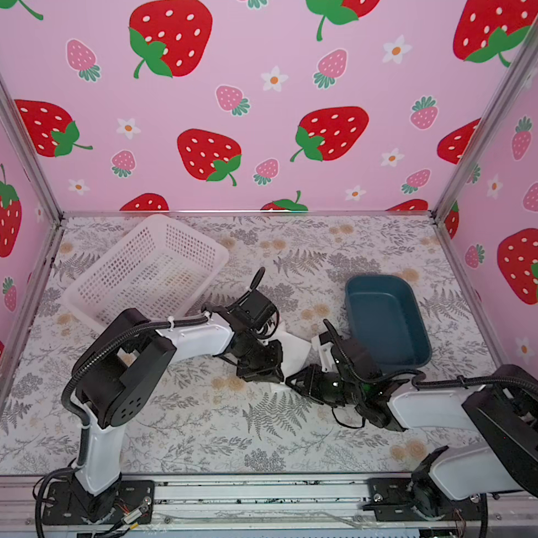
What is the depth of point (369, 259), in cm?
113.8
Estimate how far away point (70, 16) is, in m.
0.853
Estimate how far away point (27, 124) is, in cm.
103.6
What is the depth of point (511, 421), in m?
0.459
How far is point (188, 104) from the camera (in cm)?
100.7
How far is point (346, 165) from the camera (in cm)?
115.2
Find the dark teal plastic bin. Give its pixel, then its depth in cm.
(384, 313), 101.0 cm
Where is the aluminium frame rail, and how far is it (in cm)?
(130, 507), 73.9 cm
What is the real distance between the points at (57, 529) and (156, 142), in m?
0.889
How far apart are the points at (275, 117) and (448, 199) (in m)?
0.606
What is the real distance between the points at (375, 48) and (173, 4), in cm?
45.6
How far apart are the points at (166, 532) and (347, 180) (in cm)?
96.8
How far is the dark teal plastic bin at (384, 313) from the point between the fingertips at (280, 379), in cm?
32.5
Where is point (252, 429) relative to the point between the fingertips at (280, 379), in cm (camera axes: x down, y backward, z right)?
9.0, 5.0, -6.7
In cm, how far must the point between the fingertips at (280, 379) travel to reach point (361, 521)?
29.1
